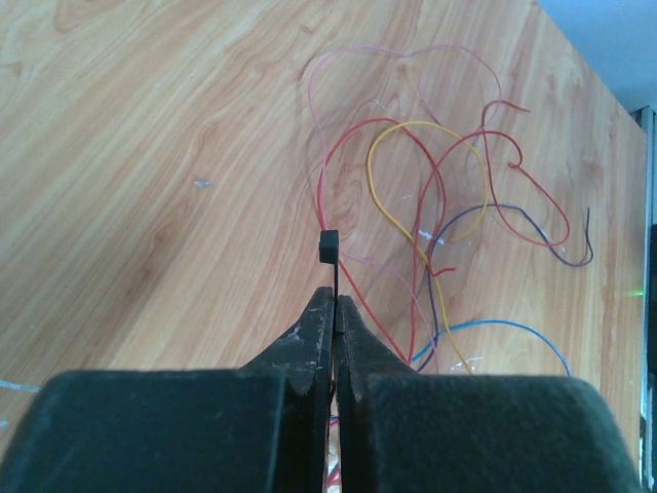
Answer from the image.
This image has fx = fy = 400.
point <381, 175> camera depth:
27.6 cm
farther of point <29, 64> and point <503, 235>:
Point <503, 235>
farther target (point <105, 103>, point <305, 361>):
Point <105, 103>
point <493, 78> ↔ point <503, 235> distance:
16.0 cm
point <29, 64>–point <105, 103> distance:
3.2 cm
nearest pick (point <493, 78>, point <39, 54>):
Point <39, 54>
